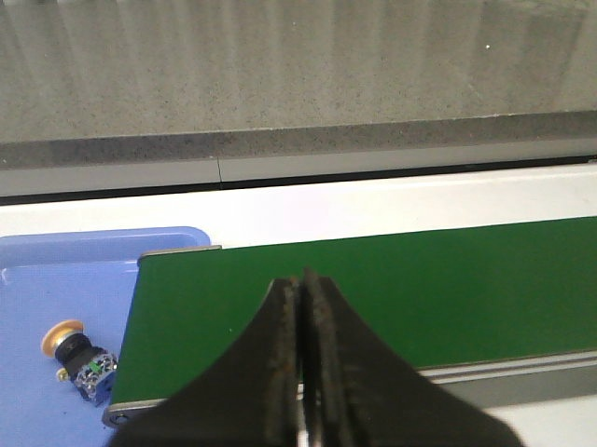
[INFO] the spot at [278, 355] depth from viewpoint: 8 cm
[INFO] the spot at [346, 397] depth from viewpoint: 7 cm
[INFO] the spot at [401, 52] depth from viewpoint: 78 cm
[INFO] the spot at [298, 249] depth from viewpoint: 45 cm
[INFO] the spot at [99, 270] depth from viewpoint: 51 cm
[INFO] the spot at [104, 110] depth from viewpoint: 62 cm
